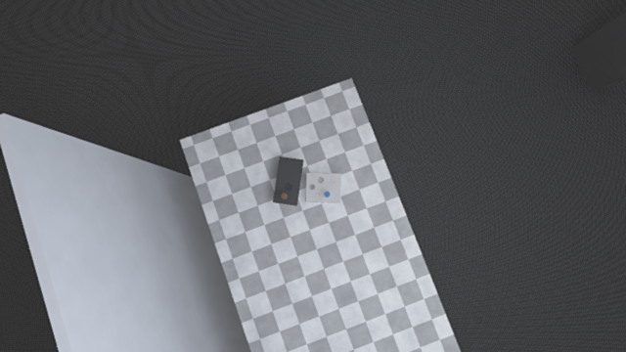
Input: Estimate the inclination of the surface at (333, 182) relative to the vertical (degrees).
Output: Roughly 90 deg
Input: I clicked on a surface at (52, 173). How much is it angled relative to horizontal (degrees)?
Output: Roughly 90 deg
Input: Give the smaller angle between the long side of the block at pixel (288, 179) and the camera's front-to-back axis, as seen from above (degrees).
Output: Roughly 9 deg
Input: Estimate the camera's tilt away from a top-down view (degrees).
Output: Roughly 6 deg
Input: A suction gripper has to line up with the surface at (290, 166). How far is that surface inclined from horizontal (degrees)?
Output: Roughly 0 deg
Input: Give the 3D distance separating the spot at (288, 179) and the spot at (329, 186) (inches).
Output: Roughly 4.7in
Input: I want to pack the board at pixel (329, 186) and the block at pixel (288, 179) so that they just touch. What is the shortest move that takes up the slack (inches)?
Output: Roughly 0.5in
